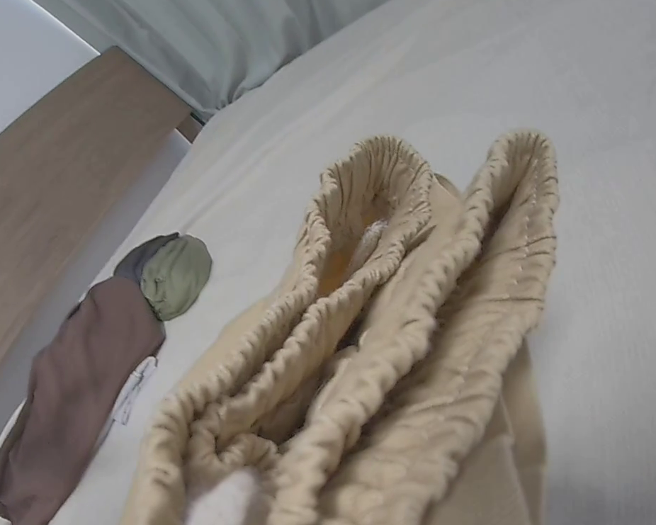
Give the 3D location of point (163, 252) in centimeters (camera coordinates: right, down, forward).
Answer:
(-22.5, -1.9, 47.7)

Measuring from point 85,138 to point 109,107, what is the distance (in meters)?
0.167

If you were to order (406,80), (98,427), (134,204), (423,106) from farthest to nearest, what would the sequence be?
1. (134,204)
2. (406,80)
3. (423,106)
4. (98,427)

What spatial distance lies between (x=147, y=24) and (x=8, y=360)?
1.191m

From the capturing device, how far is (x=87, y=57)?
1084mm

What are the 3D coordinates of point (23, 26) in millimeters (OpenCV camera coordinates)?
(-967, -903, 899)

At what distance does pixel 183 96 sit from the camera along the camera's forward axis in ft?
4.130

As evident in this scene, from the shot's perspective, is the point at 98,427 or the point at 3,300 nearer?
the point at 98,427

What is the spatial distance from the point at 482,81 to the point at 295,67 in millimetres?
805

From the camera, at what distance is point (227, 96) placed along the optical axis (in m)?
1.263

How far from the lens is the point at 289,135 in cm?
59.2

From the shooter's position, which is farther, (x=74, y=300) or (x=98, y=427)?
(x=74, y=300)

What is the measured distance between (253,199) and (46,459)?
432 mm

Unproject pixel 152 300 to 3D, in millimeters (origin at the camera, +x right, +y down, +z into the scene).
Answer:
(-223, 45, 433)

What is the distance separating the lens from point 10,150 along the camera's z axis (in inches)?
29.66

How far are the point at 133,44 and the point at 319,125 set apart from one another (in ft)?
3.467

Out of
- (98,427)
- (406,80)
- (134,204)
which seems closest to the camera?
(98,427)

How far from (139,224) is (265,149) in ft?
1.483

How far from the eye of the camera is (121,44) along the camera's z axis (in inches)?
43.75

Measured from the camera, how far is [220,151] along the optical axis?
828 millimetres

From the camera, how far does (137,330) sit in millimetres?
402

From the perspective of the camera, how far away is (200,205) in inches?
25.09

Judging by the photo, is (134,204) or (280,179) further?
(134,204)
